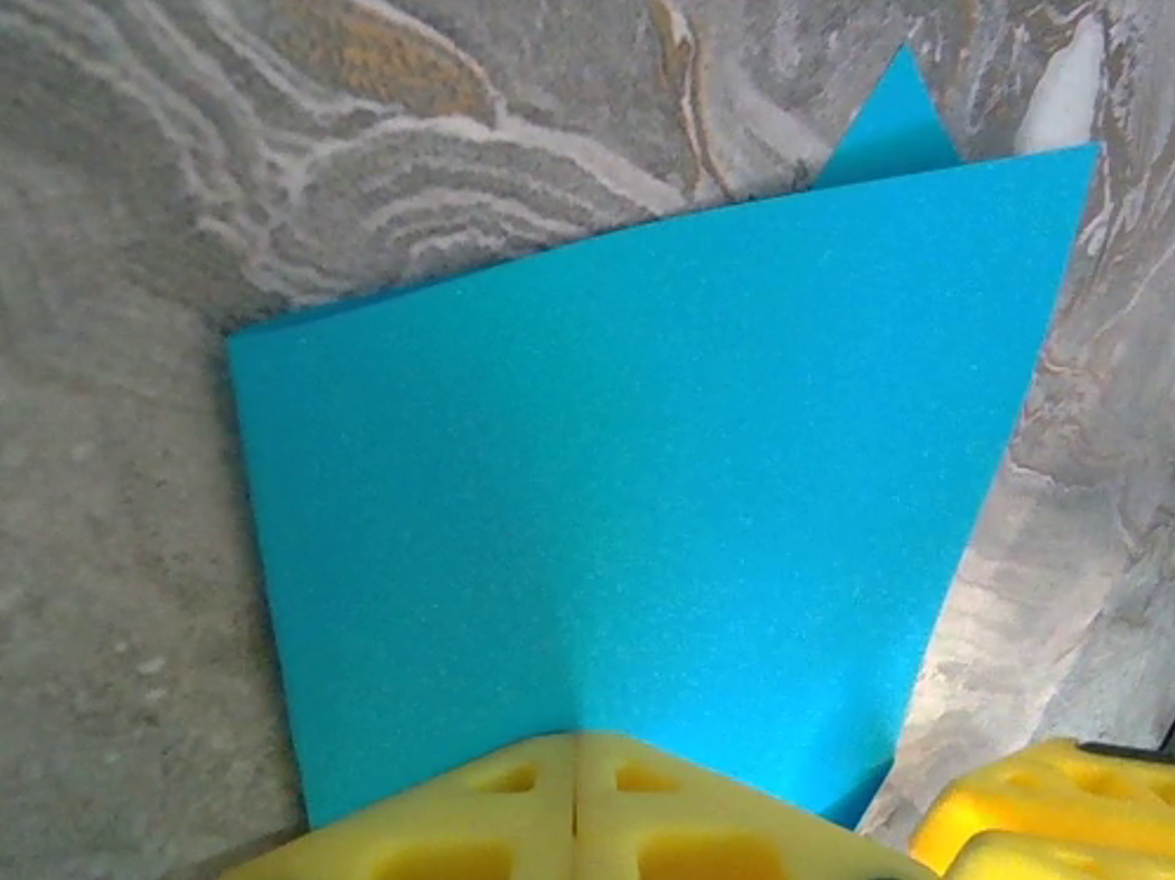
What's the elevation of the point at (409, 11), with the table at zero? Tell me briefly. Its height is 0.0 cm.
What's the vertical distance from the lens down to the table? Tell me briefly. The camera is at 5.1 cm.
